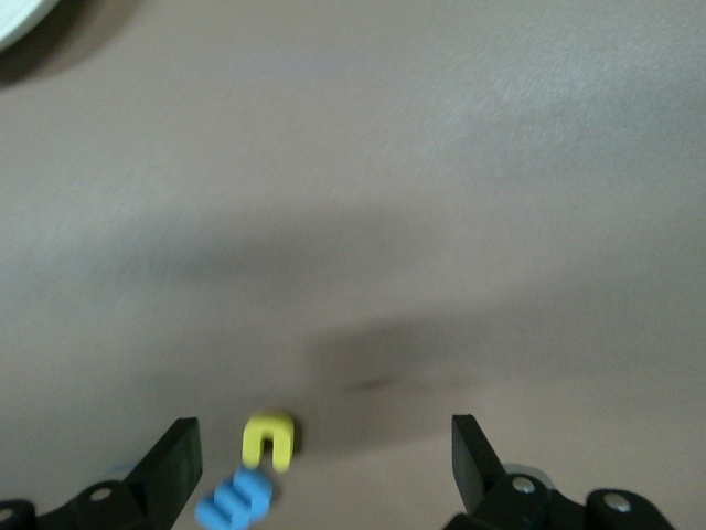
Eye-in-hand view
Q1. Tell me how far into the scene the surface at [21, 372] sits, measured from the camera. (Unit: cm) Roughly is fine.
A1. 21 centimeters.

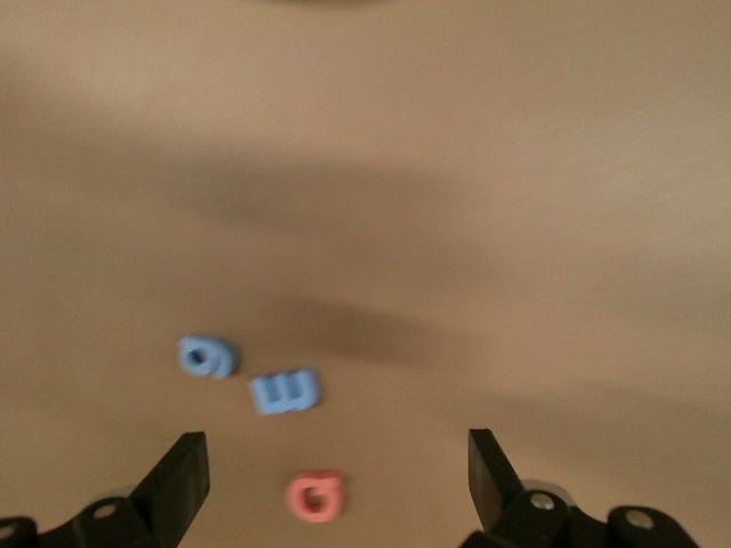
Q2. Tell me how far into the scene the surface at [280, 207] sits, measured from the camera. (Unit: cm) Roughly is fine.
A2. 25 centimeters.

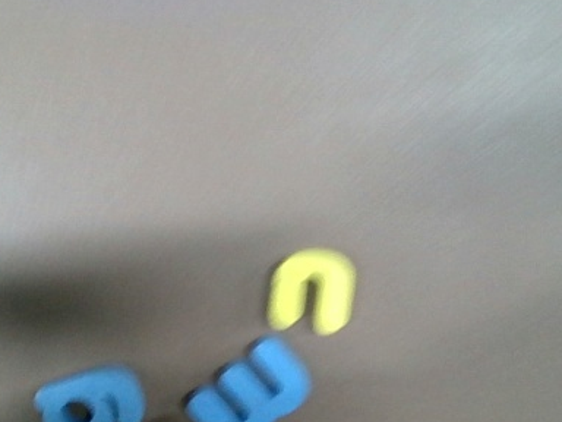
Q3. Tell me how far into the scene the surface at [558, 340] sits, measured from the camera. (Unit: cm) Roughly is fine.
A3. 18 centimeters.

